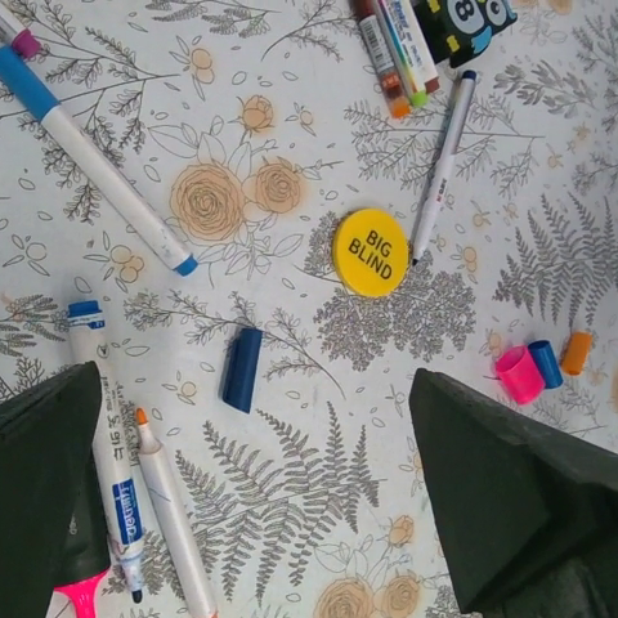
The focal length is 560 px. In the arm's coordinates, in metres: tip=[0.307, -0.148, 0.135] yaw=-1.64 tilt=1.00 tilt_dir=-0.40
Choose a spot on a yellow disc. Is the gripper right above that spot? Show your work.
Yellow disc: at (371, 243)
Where the gripper would land: (137, 365)
Offset right in the picture ≈ 0.130 m
Offset up in the picture ≈ 0.067 m
Picture right, in the arm's axes = (cos(yaw), sin(yaw)) = (cos(-1.64), sin(-1.64)) = (-0.069, -0.998)
Picture up, in the arm's axes = (-sin(yaw), cos(yaw)) = (0.998, -0.069)
Move = offset right * picture right + offset up * picture up = 0.130 * (-0.069, -0.998) + 0.067 * (0.998, -0.069) = (0.058, -0.134) m
Target = tip + move = (0.307, -0.148) + (0.058, -0.134) = (0.365, -0.282) m
Distance to move = sqrt(0.058^2 + (-0.134)^2) = 0.146 m
Lined up (within 0.02 m)? 0.146 >= 0.02, so no
